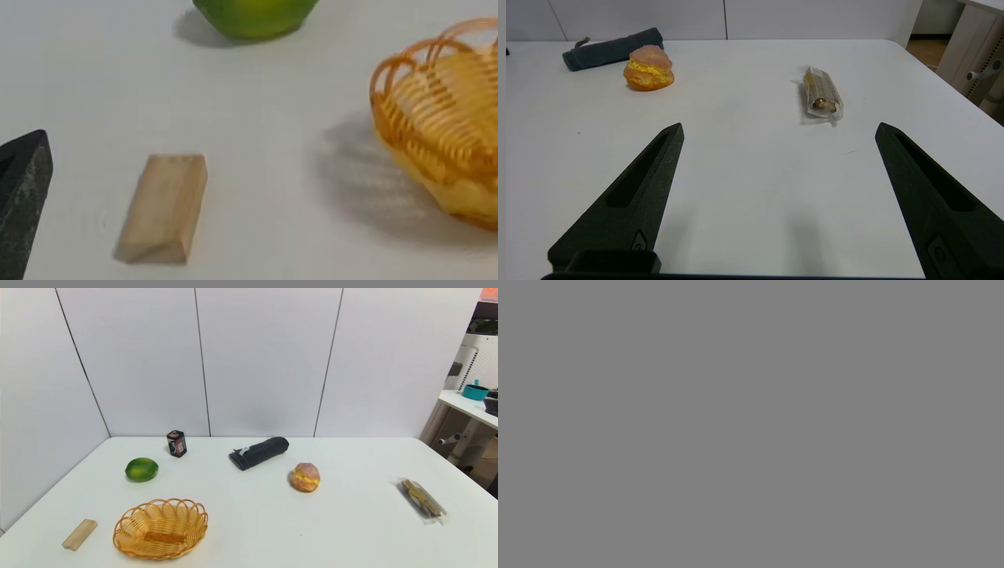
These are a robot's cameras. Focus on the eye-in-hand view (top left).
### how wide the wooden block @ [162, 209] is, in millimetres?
I'd say 34 mm.

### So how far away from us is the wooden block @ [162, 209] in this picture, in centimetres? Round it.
The wooden block @ [162, 209] sits about 31 cm away.

